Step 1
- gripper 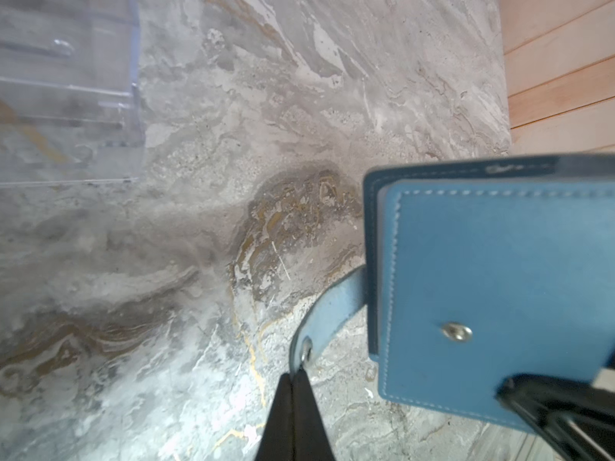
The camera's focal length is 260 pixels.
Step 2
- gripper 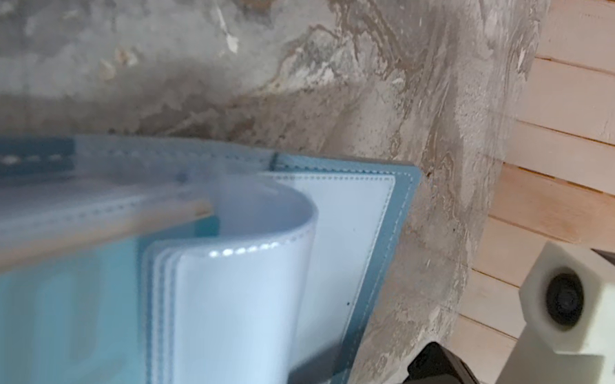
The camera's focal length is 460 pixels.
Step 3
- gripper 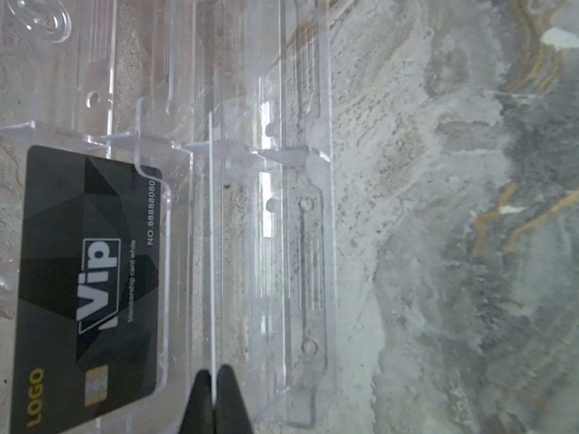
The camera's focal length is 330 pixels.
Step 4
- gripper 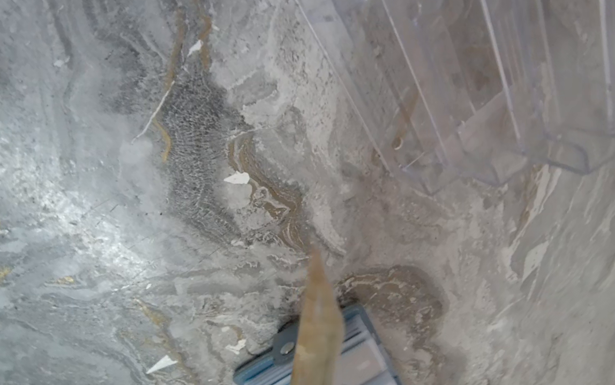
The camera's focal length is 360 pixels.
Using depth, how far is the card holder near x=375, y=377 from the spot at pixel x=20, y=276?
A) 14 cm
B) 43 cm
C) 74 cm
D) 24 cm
D) 24 cm
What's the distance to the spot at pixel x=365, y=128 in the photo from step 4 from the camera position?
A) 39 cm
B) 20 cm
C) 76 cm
B) 20 cm
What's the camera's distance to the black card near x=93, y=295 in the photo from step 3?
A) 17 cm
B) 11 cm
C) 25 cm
B) 11 cm
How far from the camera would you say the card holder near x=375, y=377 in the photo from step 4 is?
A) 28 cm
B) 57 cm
A) 28 cm
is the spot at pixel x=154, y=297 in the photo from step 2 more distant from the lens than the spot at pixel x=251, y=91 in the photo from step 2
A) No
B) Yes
A) No
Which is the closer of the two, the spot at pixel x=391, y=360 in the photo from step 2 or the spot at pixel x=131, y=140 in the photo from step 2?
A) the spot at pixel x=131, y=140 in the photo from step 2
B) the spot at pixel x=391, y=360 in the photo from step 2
A) the spot at pixel x=131, y=140 in the photo from step 2
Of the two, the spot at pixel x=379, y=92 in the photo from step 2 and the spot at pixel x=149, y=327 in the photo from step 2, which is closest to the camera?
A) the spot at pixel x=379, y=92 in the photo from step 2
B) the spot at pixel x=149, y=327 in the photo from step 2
B) the spot at pixel x=149, y=327 in the photo from step 2
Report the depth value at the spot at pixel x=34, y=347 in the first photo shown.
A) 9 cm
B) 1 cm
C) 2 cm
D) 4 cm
A) 9 cm
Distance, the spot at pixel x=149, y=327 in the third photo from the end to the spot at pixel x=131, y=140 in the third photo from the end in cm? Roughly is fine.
3 cm
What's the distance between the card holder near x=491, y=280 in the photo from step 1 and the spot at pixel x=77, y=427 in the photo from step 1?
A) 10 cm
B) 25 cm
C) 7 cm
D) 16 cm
D) 16 cm
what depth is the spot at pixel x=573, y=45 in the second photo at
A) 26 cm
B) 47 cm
B) 47 cm
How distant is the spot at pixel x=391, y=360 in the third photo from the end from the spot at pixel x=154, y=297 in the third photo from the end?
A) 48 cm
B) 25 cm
B) 25 cm
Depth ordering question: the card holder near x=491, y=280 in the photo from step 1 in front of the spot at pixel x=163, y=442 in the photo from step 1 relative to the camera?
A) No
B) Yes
B) Yes
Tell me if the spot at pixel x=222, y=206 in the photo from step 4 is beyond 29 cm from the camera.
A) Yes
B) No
B) No
